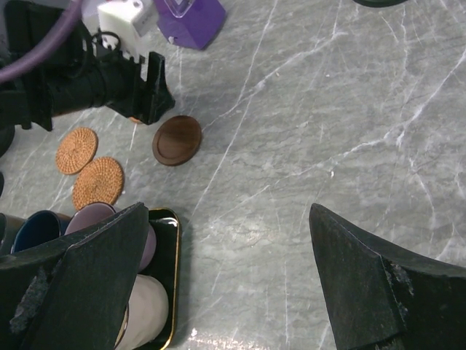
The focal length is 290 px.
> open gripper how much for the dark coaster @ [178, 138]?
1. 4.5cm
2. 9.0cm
2.
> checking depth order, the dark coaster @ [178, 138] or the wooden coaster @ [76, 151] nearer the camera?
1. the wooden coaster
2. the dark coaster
2.
